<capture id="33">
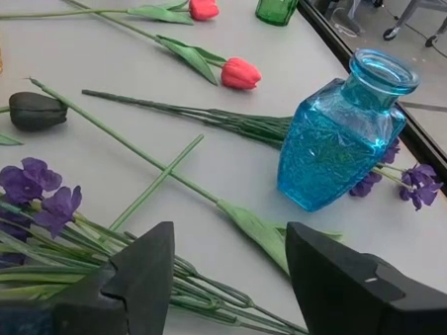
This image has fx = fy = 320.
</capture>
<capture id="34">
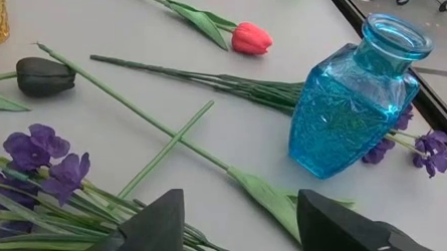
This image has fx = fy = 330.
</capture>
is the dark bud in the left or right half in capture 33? left
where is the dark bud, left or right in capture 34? left
